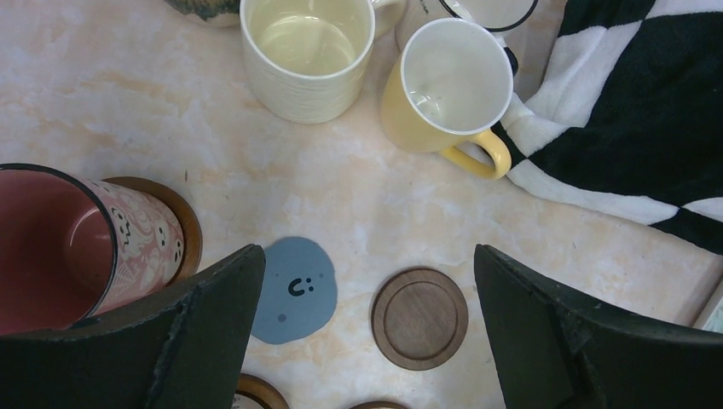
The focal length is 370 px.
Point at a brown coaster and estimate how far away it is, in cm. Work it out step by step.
Pixel: (420, 317)
Opposite edges: (419, 268), (419, 370)
Size in pixels = 370 - 268 = 102 px
True size ≈ 8.9 cm
Distance = focal length × true size / size in pixels = 370 × 8.9 / 102 = 32.3 cm
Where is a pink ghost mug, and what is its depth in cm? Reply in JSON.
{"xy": [91, 234], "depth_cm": 27.1}
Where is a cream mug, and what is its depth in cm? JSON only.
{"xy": [309, 37], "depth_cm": 32.7}
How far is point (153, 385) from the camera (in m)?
0.07
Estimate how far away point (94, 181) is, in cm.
19.7
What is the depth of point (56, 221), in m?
0.25
